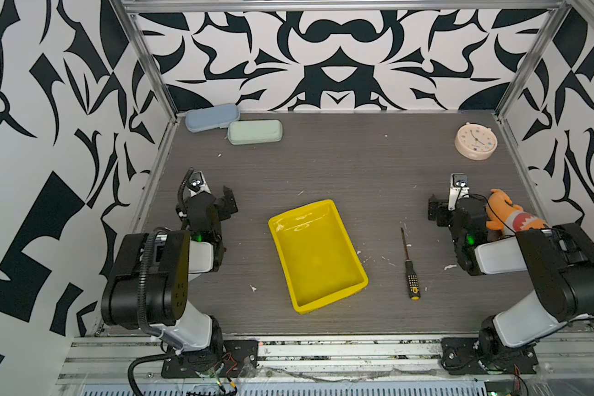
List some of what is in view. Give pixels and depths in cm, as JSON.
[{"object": "yellow plastic bin", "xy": [319, 265], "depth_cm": 91.5}, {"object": "round beige alarm clock", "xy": [473, 141], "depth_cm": 112.4}, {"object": "green glasses case", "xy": [261, 131], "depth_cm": 114.5}, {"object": "blue-grey glasses case", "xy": [196, 120], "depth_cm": 118.3}]
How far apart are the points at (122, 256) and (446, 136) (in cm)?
98.8
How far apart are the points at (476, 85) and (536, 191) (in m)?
0.395
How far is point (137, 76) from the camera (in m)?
1.066
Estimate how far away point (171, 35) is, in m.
1.040
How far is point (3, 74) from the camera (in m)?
0.612
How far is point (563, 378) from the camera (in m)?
0.728
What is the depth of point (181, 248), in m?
0.508
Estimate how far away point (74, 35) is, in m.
0.794
